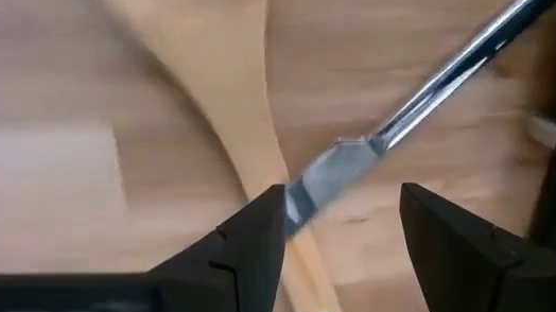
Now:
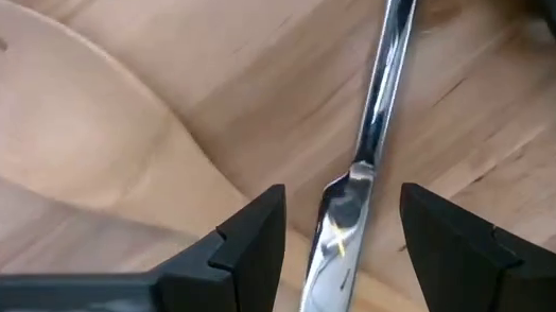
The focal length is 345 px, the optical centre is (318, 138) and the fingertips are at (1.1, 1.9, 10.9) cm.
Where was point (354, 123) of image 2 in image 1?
[393, 104]
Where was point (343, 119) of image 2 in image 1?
[387, 93]
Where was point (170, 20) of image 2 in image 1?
out of view
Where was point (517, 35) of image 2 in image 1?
[524, 121]
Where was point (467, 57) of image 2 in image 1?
[487, 113]
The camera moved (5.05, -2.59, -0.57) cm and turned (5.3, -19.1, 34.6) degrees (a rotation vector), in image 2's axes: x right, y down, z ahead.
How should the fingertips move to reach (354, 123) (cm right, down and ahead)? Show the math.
Same point in image 1: (393, 104)
Lens distortion: small
Corrected for the turn = (393, 104) rotated by (-5.3, 19.1, -34.6) degrees = (490, 55)
Shift in x = 490 - 354 = 136 px
Pixels from centre = 490 - 318 = 172 px
Depth = (focal length × move right - pixels from centre × move ahead) / shift = (345 × 5.05 - 172 × (-0.57)) / 136 = (1742.25 - (-98.04)) / 136 = 1840.29 / 136 = 13.5 cm
Right of the camera = (x - centre x) × depth / focal length = (354 - 318) × 13.5 / 345 = 1.4 cm
Down from the camera = (y - centre y) × depth / focal length = (123 - 138) × 13.5 / 345 = -0.6 cm
Offset = (right, down, depth) - fingertips = (1.4, -0.6, 13.5) - (1.1, 1.9, 10.9) = (0.3, -2.5, 2.6) cm
Between the fingers? no
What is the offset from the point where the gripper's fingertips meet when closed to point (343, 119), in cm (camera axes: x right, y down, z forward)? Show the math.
Same point in image 1: (387, 93)
Lens distortion: small
Corrected for the turn = (387, 93) rotated by (-5.3, 19.1, -34.6) degrees = (476, 50)
Shift in x = 476 - 343 = 133 px
Pixels from centre = 476 - 318 = 158 px
Depth = (focal length × move right - pixels from centre × move ahead) / shift = (345 × 5.05 - 158 × (-0.57)) / 133 = (1742.25 - (-90.06)) / 133 = 1832.31 / 133 = 13.8 cm
Right of the camera = (x - centre x) × depth / focal length = (343 - 318) × 13.8 / 345 = 1.0 cm
Down from the camera = (y - centre y) × depth / focal length = (119 - 138) × 13.8 / 345 = -0.8 cm
Offset = (right, down, depth) - fingertips = (1.0, -0.8, 13.8) - (1.1, 1.9, 10.9) = (-0.1, -2.7, 2.9) cm
Between the fingers? no
